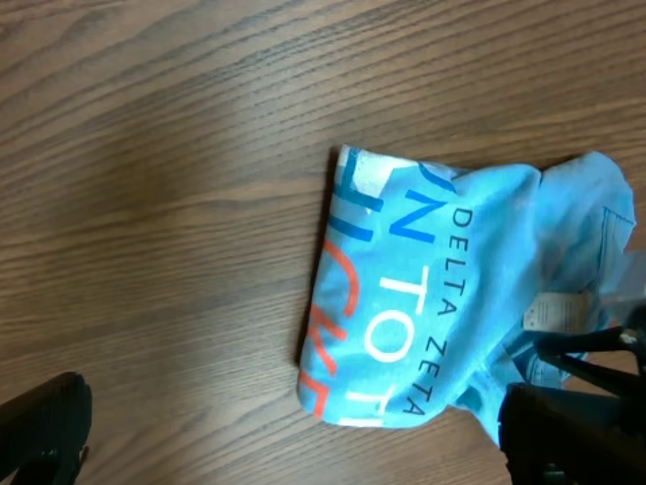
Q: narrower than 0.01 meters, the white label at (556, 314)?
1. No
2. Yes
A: 1
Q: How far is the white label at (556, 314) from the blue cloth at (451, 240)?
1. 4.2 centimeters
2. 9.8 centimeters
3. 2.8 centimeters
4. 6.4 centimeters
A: 2
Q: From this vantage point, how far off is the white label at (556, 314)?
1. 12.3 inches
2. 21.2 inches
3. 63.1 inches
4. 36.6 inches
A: 1
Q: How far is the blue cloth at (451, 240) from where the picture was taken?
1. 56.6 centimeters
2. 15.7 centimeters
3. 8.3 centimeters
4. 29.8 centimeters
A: 4
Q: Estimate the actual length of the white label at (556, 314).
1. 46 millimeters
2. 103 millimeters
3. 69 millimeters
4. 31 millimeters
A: 1
